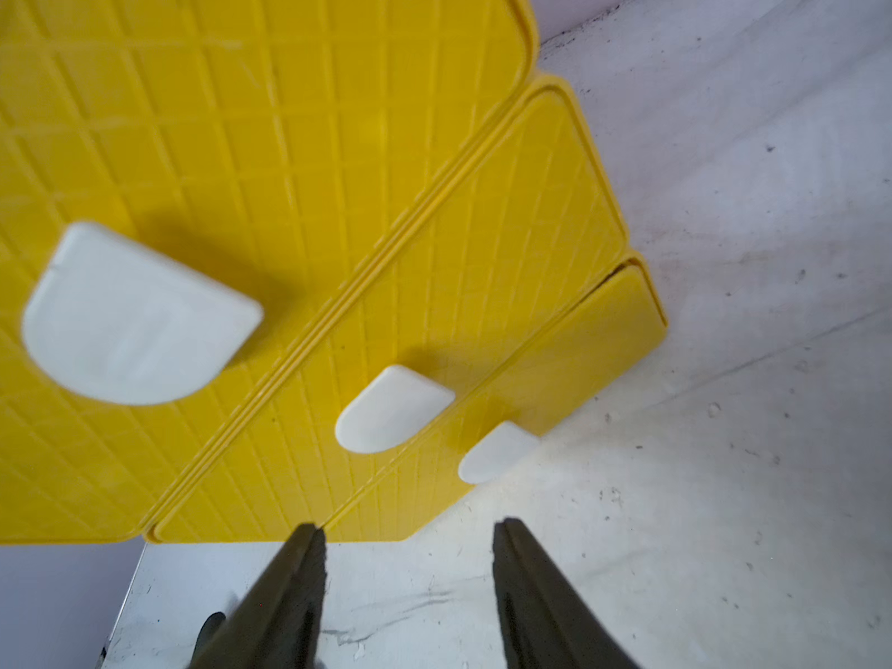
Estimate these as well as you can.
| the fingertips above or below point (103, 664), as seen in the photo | above |
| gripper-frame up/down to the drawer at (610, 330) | up 2cm |
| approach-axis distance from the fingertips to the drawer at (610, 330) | 7cm |
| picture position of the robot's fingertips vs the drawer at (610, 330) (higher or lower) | lower |
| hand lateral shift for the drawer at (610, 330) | right 8cm |
